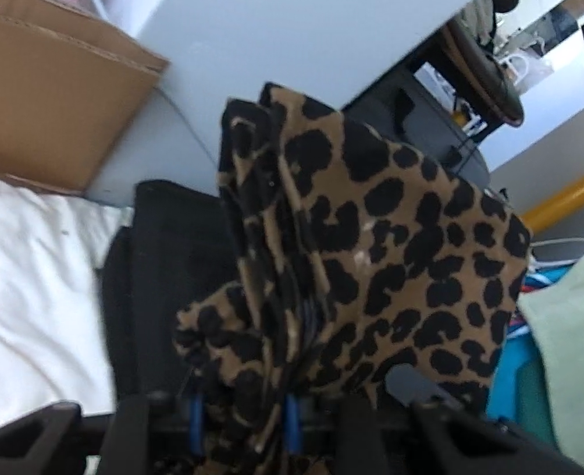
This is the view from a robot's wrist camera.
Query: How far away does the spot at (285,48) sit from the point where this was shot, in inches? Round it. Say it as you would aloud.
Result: sixteen inches
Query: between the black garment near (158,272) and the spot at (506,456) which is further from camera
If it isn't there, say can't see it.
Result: the black garment near (158,272)
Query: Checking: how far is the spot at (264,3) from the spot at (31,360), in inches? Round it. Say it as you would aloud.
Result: fifteen inches
